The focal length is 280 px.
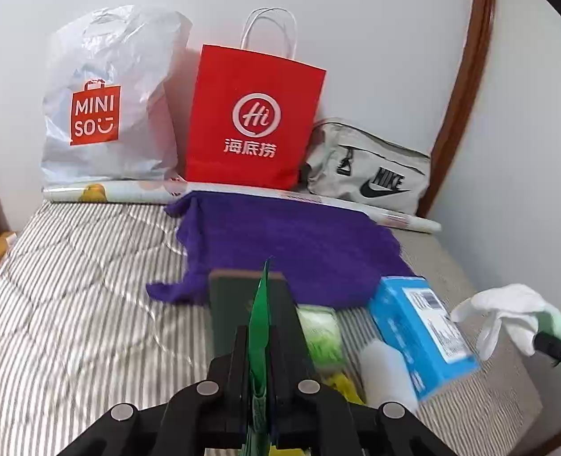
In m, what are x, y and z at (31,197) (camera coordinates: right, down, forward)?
(-0.613, -0.104, 0.474)

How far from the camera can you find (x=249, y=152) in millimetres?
505

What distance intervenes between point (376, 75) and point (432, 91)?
0.702 ft

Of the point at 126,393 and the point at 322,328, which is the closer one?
the point at 126,393

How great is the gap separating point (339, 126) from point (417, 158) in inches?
9.34

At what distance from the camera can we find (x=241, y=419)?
57 mm

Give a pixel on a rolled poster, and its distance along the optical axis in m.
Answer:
[116,192], 0.388 m

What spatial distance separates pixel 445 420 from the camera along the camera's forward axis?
22.8cm

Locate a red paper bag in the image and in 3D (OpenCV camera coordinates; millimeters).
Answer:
[254,118], at (-43, -199, 470)

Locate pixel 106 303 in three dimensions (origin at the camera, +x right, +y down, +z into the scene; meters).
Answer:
(-0.190, 0.078, 0.248)

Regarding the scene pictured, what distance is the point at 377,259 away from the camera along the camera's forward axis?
0.44 m

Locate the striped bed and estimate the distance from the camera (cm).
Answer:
(72, 292), 24.2 cm

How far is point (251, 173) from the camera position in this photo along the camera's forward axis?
1.738 ft

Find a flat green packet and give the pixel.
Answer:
(260, 297)

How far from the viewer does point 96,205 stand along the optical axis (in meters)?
0.39

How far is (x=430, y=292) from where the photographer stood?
0.33 metres

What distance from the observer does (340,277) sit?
1.266ft

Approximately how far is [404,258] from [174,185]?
1.480 feet

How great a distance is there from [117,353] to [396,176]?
0.62 m

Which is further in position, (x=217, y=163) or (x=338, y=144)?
(x=338, y=144)

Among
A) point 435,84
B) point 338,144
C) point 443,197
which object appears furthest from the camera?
point 443,197

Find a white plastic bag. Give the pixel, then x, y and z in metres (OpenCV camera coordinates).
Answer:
[108, 101], at (-0.250, -0.202, 0.323)
